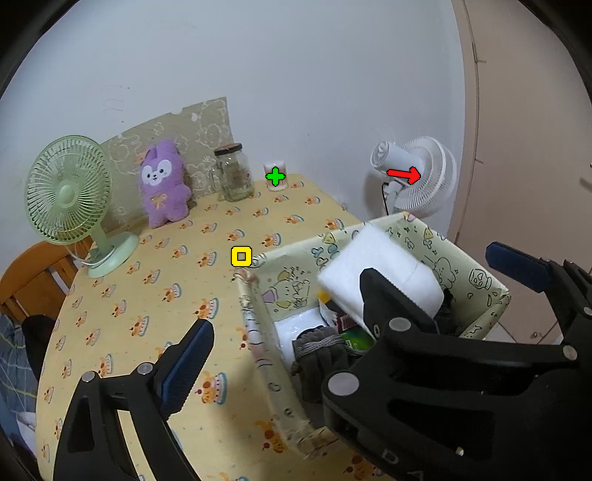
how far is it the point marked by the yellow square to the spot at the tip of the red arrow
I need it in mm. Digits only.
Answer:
578
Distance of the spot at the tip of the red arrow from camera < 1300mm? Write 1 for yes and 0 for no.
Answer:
1
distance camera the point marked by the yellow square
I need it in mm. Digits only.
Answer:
368
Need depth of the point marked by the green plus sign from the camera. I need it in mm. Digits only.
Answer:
553
